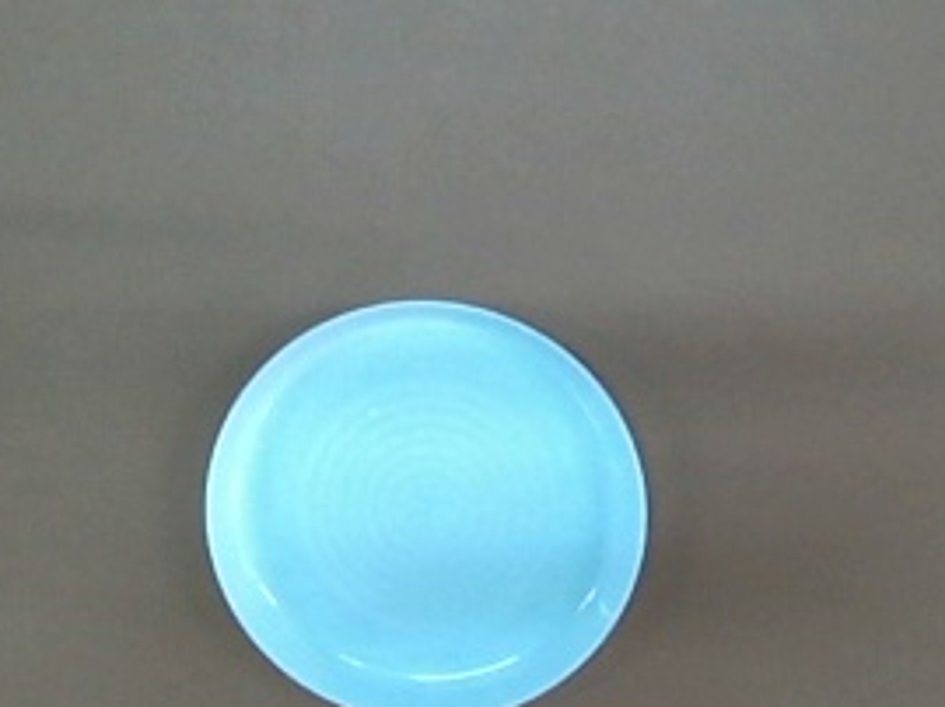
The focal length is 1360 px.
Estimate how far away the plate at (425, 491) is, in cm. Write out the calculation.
Actual size ≈ 18.4 cm
Edge pixels: (208, 512), (645, 512)
Size in the image = 645 − 208 = 437 px
Depth = focal length × actual size / size in the image = 1360 × 18.4 / 437 = 57.3 cm
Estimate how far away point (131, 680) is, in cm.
60.3
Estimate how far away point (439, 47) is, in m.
0.532
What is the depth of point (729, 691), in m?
0.600
